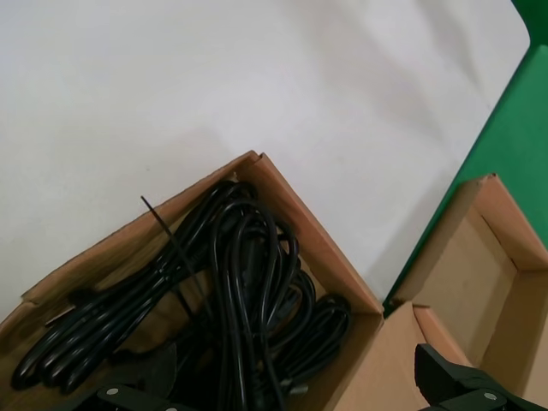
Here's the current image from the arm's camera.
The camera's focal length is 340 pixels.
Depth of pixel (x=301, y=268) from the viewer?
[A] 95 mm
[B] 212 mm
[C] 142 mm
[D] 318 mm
[D] 318 mm
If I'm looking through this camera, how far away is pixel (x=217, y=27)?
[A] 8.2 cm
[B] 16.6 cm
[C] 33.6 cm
[C] 33.6 cm
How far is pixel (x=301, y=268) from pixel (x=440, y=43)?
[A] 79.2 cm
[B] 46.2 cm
[B] 46.2 cm
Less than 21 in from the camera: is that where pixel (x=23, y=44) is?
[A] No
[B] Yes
[B] Yes
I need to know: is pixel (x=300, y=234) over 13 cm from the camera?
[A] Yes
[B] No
[A] Yes
